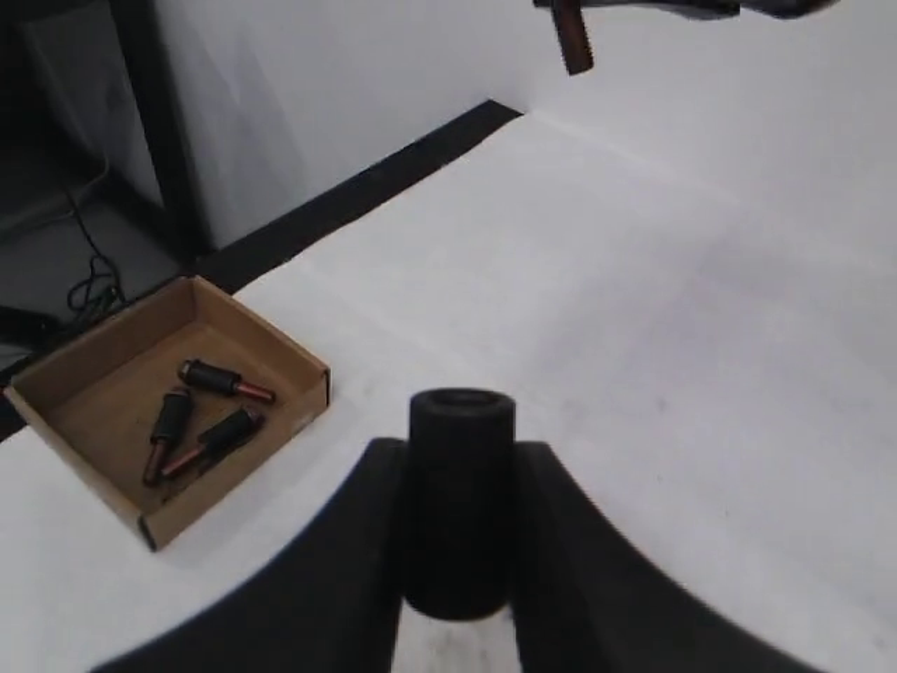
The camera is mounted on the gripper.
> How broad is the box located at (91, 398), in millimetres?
157 millimetres.
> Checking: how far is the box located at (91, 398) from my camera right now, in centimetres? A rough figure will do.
51 centimetres.
